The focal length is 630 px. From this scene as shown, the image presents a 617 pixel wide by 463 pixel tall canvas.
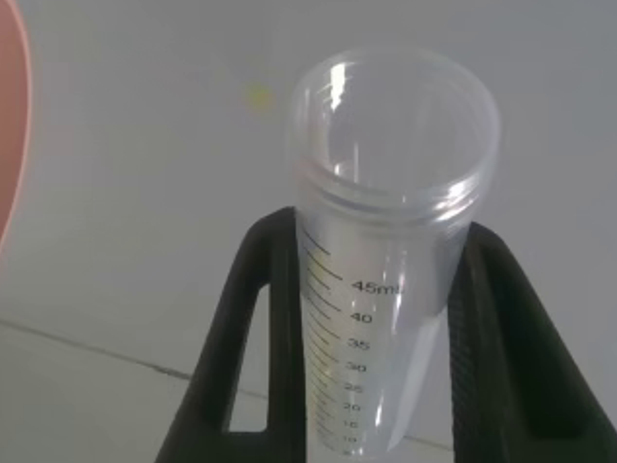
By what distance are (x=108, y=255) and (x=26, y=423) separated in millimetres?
176

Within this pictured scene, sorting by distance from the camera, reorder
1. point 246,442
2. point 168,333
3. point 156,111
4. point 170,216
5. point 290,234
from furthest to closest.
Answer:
1. point 168,333
2. point 170,216
3. point 156,111
4. point 290,234
5. point 246,442

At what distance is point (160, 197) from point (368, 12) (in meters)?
0.145

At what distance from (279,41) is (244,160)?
2.53 inches

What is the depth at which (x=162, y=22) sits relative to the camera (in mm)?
291

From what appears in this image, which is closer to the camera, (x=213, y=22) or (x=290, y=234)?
(x=290, y=234)

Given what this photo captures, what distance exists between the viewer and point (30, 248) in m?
0.367

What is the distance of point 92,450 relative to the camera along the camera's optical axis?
466 mm

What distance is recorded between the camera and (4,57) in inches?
8.96

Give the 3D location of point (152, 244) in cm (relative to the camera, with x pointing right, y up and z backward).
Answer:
(-8.8, -0.8, -36.0)

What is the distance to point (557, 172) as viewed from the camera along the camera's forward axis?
0.326m

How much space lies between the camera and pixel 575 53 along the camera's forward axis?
29.1cm

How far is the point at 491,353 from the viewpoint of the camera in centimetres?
9.0

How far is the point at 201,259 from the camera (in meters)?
0.365

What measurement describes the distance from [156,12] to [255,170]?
8.9cm

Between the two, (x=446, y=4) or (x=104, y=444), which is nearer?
(x=446, y=4)

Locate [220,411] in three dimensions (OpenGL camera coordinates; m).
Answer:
(-0.012, -0.024, -0.084)
